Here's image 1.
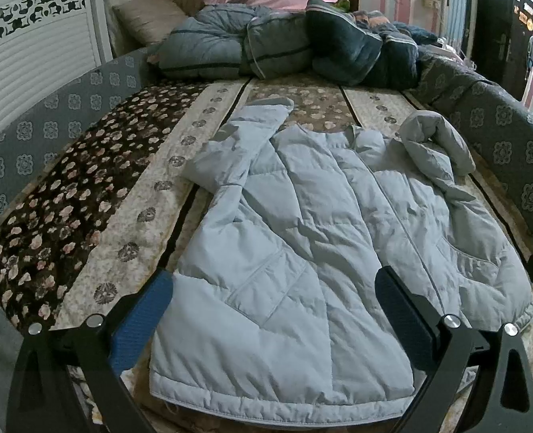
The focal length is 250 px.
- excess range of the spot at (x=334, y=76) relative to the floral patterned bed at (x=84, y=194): 408 mm.
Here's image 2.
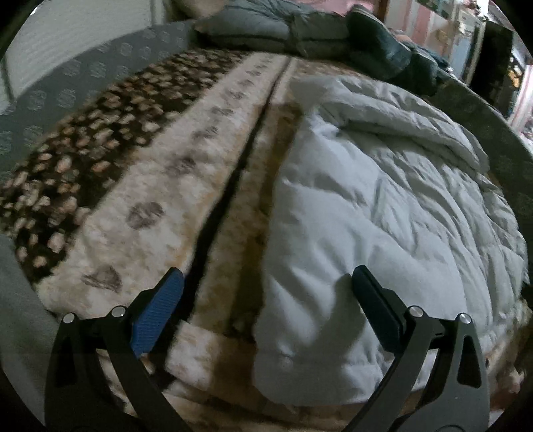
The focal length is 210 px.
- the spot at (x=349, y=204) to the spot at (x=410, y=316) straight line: 93 mm.
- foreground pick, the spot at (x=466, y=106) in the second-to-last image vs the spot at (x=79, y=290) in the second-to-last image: The spot at (x=79, y=290) in the second-to-last image.
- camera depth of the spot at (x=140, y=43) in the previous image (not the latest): 1228 mm.
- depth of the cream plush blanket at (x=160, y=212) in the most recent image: 209 mm.
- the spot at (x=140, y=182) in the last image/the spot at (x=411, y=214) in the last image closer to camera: The spot at (x=411, y=214) in the last image.
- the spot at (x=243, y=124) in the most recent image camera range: 356 mm.
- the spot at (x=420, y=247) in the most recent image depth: 133 mm.
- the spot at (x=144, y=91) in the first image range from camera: 1039 mm.
